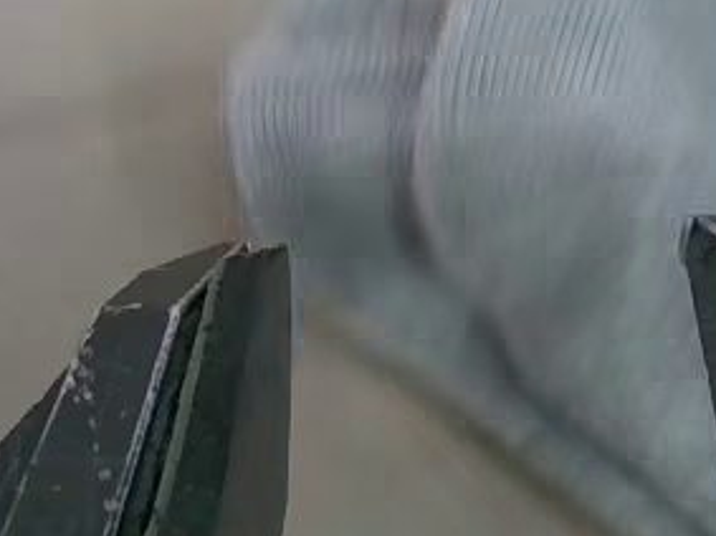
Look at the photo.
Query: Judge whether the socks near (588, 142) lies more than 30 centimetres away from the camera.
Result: No.
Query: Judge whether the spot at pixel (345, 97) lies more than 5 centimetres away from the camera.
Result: Yes.
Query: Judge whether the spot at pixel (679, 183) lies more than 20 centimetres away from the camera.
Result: No.
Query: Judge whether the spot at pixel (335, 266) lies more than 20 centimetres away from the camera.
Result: No.
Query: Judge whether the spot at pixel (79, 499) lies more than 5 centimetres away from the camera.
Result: Yes.
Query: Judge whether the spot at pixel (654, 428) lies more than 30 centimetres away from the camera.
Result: No.
